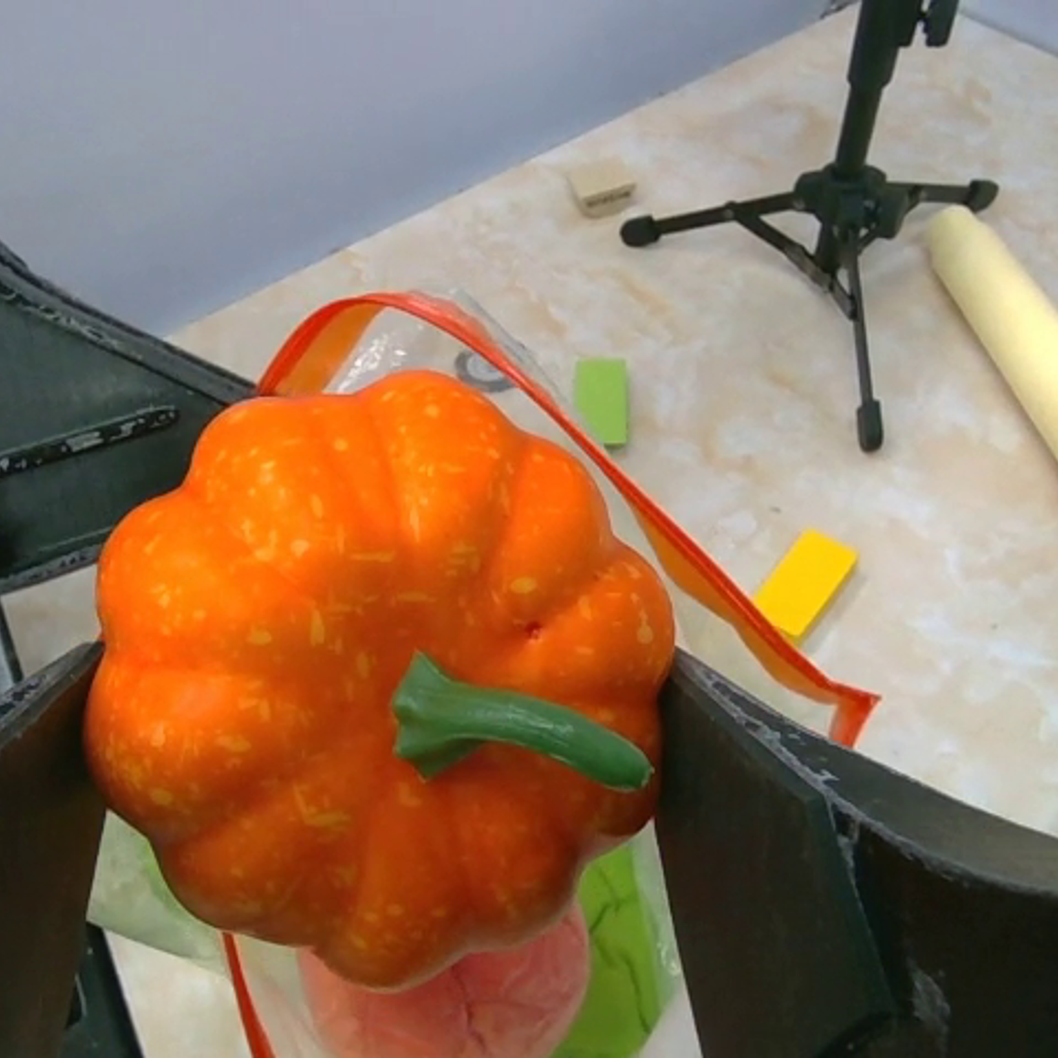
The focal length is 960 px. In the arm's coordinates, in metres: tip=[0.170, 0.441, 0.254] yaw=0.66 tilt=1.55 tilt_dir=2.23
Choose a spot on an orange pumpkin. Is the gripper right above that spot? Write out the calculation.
Orange pumpkin: at (373, 737)
Going straight down, the gripper lands at: (385, 667)
Gap right in the picture ≈ 0.004 m
Gap up in the picture ≈ -0.026 m
Picture right, in the arm's axes = (cos(yaw), sin(yaw)) = (cos(0.66), sin(0.66)) = (0.790, 0.613)
Picture up, in the arm's axes = (-sin(yaw), cos(yaw)) = (-0.613, 0.790)
Move = gap right × picture right + gap up × picture up = 0.004 × (0.790, 0.613) + (-0.026) × (-0.613, 0.790) = (0.019, -0.018) m
Goal = tip + move = (0.170, 0.441) + (0.019, -0.018) = (0.189, 0.423) m
Distance to move = √(0.019² + (-0.018)²) = 0.026 m
Lined up (within 0.02 m)? 0.026 ≥ 0.02, so no
